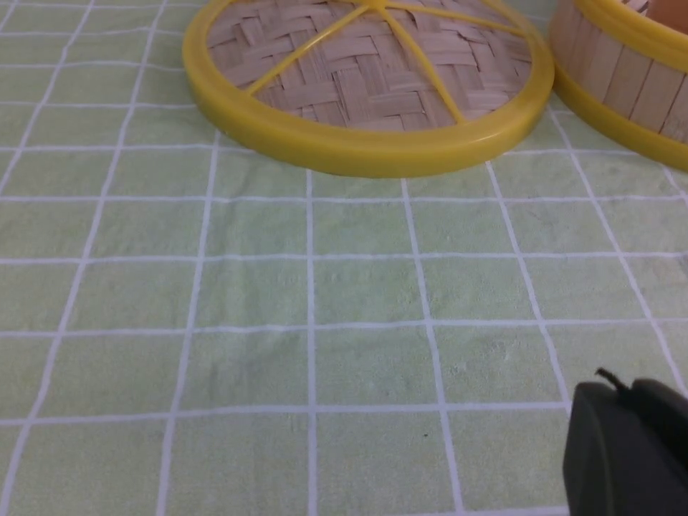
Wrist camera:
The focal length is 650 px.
lid (x, y)	(x=365, y=87)
depth to the spot at (x=680, y=226) (cm)	31.4
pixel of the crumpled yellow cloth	not in view
more distant of the spot at (x=654, y=453) / the spot at (x=484, y=142)	spot at (x=484, y=142)
